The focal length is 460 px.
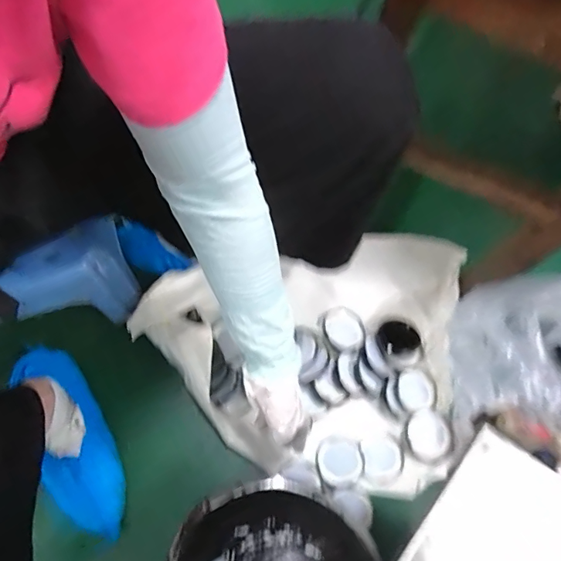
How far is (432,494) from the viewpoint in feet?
2.041

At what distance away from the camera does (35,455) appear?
0.473 metres

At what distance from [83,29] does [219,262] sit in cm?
18.6

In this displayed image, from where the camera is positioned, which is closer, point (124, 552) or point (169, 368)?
point (124, 552)

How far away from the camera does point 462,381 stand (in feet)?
1.999

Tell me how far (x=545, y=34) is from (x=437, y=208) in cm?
60.0

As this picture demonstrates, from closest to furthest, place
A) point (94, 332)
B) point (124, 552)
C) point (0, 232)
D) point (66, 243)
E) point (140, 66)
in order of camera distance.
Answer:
point (140, 66) → point (0, 232) → point (66, 243) → point (124, 552) → point (94, 332)

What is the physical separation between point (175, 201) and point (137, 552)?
512mm

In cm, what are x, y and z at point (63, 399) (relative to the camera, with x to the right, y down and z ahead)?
(-27.5, 15.1, 54.5)

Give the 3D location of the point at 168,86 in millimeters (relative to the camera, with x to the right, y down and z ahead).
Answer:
(-59, -100, 243)

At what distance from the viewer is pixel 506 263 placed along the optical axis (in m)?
0.638

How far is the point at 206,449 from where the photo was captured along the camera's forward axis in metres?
0.678

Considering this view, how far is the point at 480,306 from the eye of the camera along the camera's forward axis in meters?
0.640

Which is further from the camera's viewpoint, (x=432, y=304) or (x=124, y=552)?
(x=432, y=304)

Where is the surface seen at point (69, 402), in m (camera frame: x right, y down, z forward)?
(-0.269, 0.156, 0.550)

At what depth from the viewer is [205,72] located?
25.1cm

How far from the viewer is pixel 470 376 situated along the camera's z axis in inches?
23.94

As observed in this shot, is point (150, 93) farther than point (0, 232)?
No

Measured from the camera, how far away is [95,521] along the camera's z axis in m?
0.534

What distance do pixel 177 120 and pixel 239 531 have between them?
1.719ft

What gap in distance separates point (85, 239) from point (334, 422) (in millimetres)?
420

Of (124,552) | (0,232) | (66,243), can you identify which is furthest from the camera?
(124,552)

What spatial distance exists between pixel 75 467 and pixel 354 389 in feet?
1.270
